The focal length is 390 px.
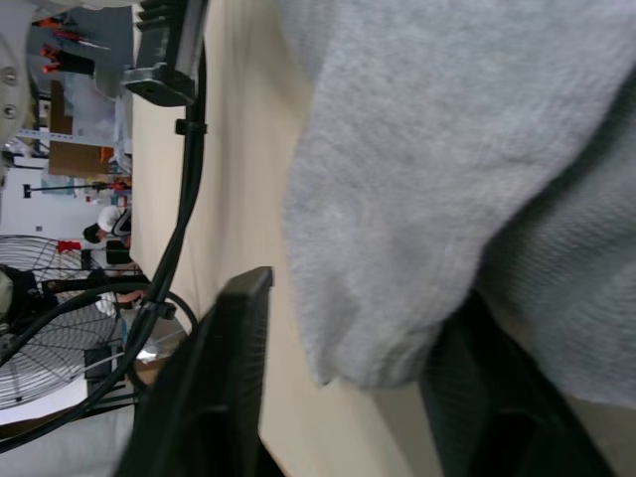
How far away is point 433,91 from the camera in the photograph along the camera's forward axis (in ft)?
0.192

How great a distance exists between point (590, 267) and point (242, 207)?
0.573 ft

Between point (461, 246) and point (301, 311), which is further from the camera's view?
point (301, 311)

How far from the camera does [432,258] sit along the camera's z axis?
5.9 centimetres

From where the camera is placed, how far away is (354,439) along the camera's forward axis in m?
0.126

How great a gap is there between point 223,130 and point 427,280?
201mm

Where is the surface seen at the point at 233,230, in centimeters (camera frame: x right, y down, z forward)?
(-4.8, -0.3, 22.3)

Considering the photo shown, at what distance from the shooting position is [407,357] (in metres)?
0.067

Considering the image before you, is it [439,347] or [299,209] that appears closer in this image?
[439,347]

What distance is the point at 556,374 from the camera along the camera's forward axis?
6.1 centimetres

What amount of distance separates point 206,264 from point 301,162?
197 millimetres

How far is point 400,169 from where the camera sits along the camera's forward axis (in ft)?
0.213

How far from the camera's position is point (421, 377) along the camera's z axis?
7.0cm

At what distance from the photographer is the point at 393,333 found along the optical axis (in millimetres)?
65

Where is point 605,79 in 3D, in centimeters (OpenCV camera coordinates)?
(3.6, -2.0, 4.8)

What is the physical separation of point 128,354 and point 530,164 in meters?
0.237

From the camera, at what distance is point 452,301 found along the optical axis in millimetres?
60

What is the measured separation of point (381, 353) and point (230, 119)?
0.188 m

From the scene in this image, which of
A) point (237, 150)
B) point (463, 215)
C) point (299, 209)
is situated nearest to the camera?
point (463, 215)

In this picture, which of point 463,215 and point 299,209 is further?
point 299,209

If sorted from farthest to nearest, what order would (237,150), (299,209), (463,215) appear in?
(237,150) > (299,209) > (463,215)

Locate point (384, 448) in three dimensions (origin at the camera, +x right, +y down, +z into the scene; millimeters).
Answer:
(20, 63, 114)

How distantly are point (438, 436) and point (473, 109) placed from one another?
0.053 m
